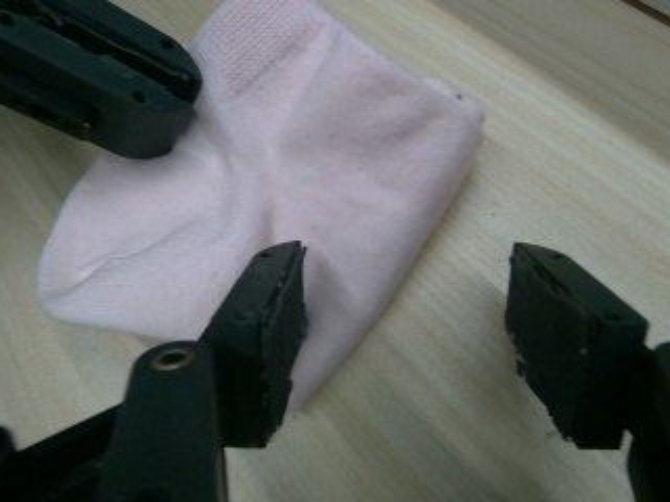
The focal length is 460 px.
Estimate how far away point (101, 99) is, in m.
0.101
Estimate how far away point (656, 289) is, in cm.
11.0
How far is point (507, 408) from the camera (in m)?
0.103
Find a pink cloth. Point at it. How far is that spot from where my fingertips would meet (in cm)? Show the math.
Where the fingertips would meet: pixel (403, 277), depth ≈ 11.2 cm
Pink cloth: pixel (321, 160), depth ≈ 9.5 cm
Forward = object depth − fingertip depth = 9.5 − 11.2 = -1.7 cm
Right of the fingertips ≈ -1.9 cm
Down from the fingertips ≈ -2.6 cm
Distance = √(forward² + right² + down²) = √((-1.7)² + (-1.9)² + (-2.6)²) = 3.6 cm
